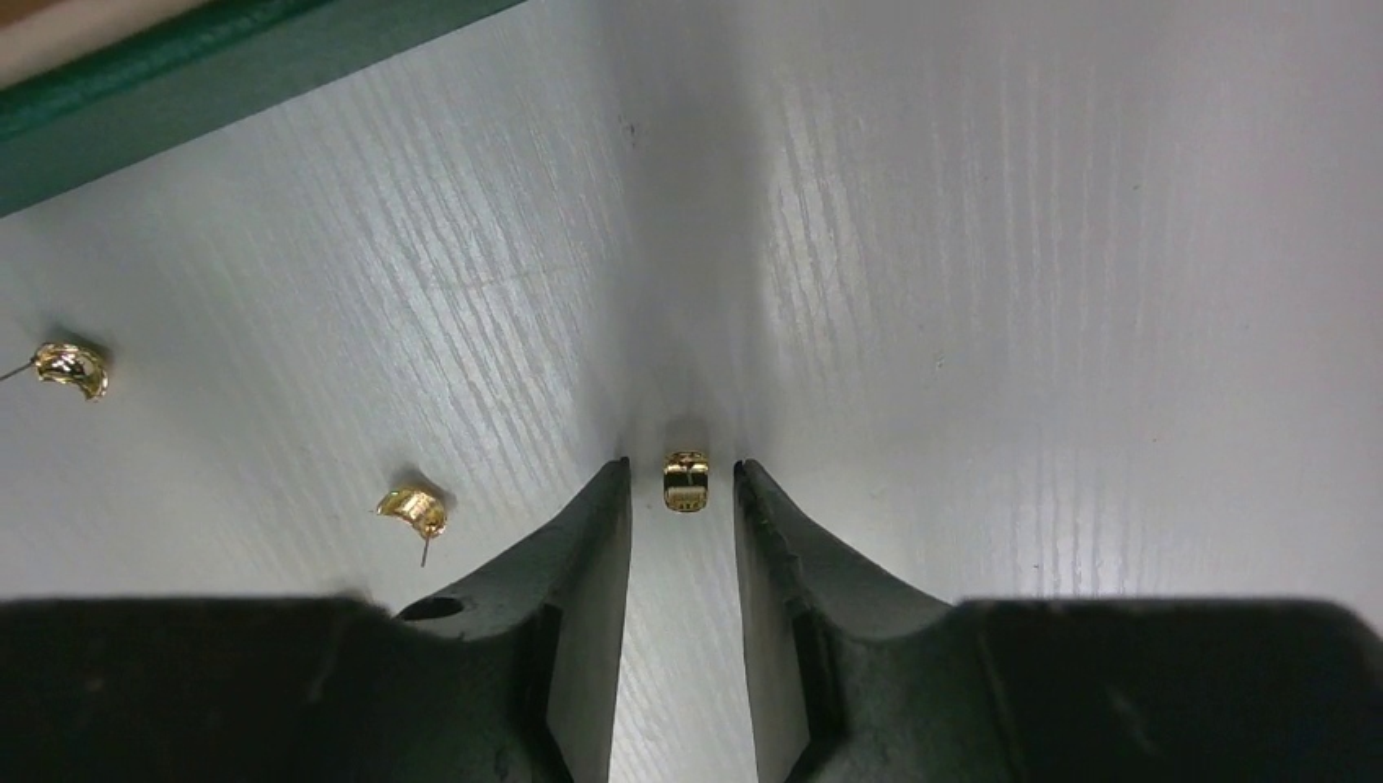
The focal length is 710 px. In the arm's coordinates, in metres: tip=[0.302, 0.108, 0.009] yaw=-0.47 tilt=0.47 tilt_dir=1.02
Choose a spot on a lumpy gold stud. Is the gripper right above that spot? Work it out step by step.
Lumpy gold stud: at (410, 504)
Spot straight below the gripper: (680, 473)
Error right in the picture ≈ -0.058 m
Error up in the picture ≈ -0.006 m
Picture right, in the arm's axes = (cos(yaw), sin(yaw)) = (cos(-0.47), sin(-0.47)) = (0.892, -0.453)
Picture up, in the arm's axes = (-sin(yaw), cos(yaw)) = (0.453, 0.892)
Move = error right · picture right + error up · picture up = -0.058 · (0.892, -0.453) + (-0.006) · (0.453, 0.892) = (-0.054, 0.021) m
New position = tip + move = (0.302, 0.108) + (-0.054, 0.021) = (0.248, 0.129) m
Length of the move = √((-0.054)² + 0.021²) = 0.058 m
Lined up (within 0.02 m)? 0.058 ≥ 0.02, so no
